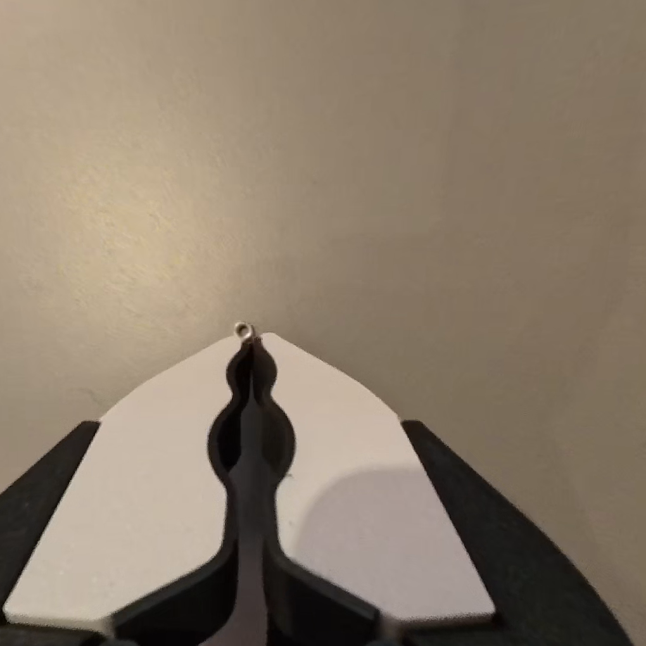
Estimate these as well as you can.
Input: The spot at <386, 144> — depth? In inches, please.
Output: 6.2 in
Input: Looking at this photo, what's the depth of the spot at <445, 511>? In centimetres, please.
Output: 7.8 cm
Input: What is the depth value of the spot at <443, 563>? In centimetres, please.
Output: 6.9 cm
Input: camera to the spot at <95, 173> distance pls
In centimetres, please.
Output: 14.7 cm
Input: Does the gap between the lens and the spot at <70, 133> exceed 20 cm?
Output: no
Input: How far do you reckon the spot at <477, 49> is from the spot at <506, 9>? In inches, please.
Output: 0.6 in
